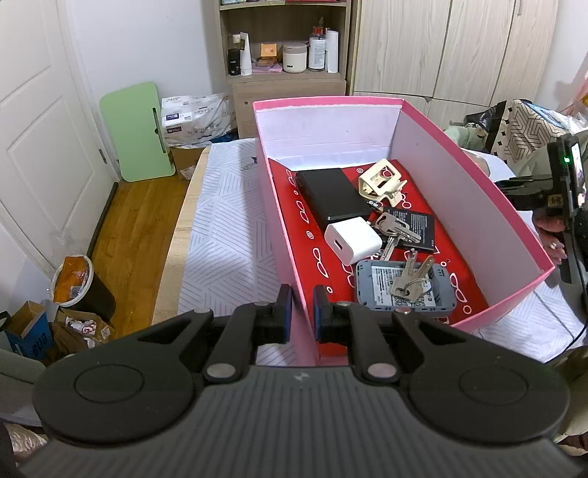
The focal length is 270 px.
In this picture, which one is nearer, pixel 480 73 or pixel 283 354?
pixel 283 354

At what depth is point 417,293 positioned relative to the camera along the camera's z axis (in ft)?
0.733

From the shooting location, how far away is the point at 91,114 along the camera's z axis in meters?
1.107

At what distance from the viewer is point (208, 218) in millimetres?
317

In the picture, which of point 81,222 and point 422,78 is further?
point 81,222

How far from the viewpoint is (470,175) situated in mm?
239

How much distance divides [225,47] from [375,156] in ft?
2.858

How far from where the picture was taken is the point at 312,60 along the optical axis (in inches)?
38.13

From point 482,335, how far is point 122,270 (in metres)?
1.322

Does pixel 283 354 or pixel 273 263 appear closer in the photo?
pixel 283 354

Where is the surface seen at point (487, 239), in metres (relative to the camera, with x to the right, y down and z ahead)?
(0.186, 0.011, 0.226)

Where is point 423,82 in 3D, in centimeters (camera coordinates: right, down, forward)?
(52.1, -61.2, 95.6)

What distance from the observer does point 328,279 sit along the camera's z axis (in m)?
0.240

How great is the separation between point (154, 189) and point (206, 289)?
1.412 metres

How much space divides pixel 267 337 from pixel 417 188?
12.29 inches

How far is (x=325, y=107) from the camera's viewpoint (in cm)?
31.8

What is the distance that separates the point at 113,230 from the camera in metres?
1.225

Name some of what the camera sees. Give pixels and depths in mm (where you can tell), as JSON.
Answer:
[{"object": "white charger", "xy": [353, 241], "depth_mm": 253}, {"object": "pink box", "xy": [279, 235]}, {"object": "black battery", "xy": [415, 228]}, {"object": "black power bank", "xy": [333, 197], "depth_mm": 300}, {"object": "cream clip", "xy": [380, 180], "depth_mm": 320}]
